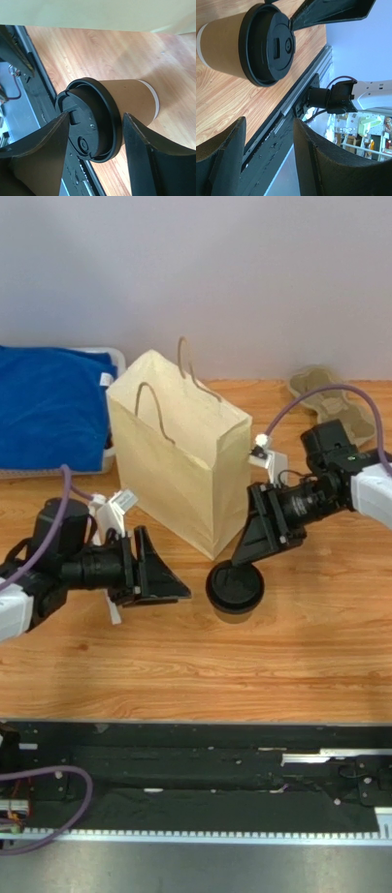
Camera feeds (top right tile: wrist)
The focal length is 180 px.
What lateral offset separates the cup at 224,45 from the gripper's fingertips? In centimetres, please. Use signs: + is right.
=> -4.8
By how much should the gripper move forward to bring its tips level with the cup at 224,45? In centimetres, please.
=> 8.0
